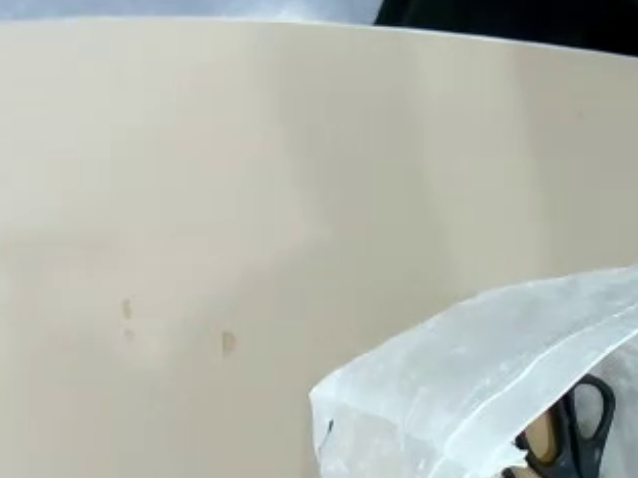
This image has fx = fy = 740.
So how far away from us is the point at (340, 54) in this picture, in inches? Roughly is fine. It's roughly 18 in from the lens.
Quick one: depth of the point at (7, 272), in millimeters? Approximately 395 mm.
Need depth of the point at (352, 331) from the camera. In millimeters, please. I'd estimate 424 mm.
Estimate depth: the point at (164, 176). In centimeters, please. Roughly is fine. The depth is 42 cm.
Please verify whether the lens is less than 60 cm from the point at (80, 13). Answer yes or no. No
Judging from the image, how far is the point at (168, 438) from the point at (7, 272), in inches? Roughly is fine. I'd say 5 in.
